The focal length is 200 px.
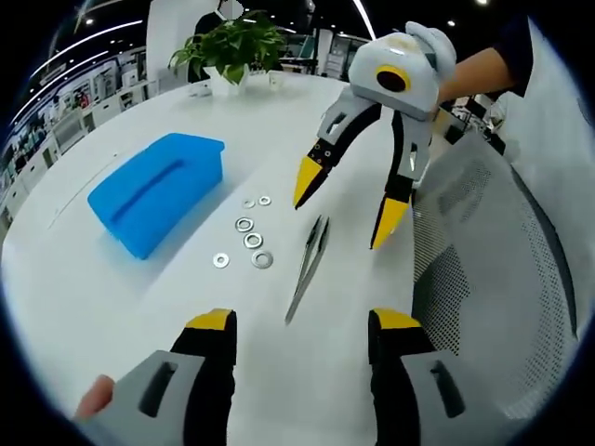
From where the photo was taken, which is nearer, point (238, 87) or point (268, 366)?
point (268, 366)

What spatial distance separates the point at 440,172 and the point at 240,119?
439 mm

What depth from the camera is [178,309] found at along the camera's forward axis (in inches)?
5.18

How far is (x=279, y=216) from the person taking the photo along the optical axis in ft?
0.72

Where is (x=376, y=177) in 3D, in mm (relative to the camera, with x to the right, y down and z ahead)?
(128, -79, 304)

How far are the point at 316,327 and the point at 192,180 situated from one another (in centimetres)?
19.4

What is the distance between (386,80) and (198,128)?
0.40 metres

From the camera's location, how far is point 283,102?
21.08 inches

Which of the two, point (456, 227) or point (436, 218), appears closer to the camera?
point (456, 227)

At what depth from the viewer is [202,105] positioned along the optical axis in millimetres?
487

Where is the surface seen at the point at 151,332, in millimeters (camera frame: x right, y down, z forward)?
(-127, 93, 111)

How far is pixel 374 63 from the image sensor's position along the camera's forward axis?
94 mm

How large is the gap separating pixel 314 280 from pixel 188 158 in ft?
0.82

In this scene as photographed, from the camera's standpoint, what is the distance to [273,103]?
1.717 feet

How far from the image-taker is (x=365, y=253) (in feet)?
0.66

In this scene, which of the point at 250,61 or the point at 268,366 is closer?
the point at 268,366

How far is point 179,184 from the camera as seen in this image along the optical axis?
174 millimetres

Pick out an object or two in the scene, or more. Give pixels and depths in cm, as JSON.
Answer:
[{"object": "tweezers", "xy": [307, 265], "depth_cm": 18.2}]
